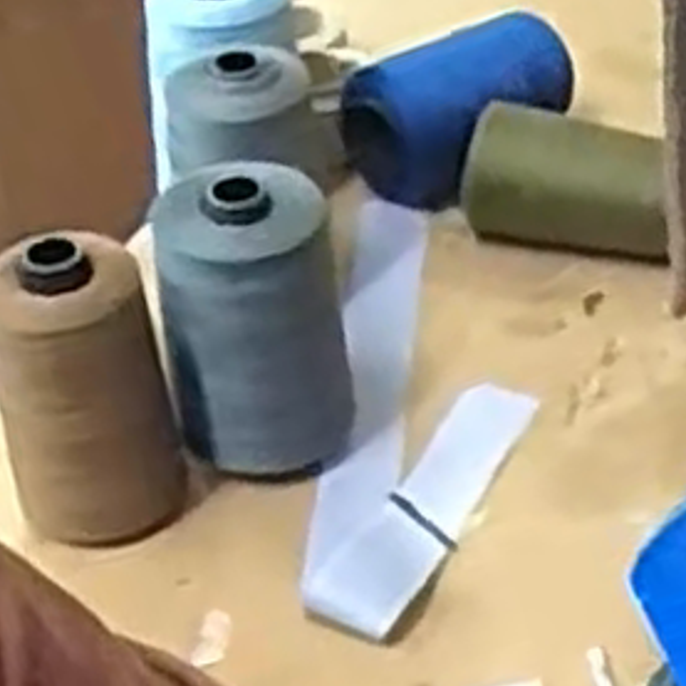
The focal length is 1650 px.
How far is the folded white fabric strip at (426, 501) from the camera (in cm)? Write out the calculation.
Edges: (426, 218), (361, 640)
Real size ≈ 17.8 cm
Size in the image = √((426 - 361)² + (640 - 218)²) = 427 px
Depth = focal length × real size / size in the image = 1650 × 17.8 / 427 = 68.8 cm
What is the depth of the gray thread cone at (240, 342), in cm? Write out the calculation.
Edges: (231, 163), (274, 482)
Real size ≈ 12.3 cm
Size in the image = √((274 - 231)² + (482 - 163)²) = 322 px
Depth = focal length × real size / size in the image = 1650 × 12.3 / 322 = 63.0 cm
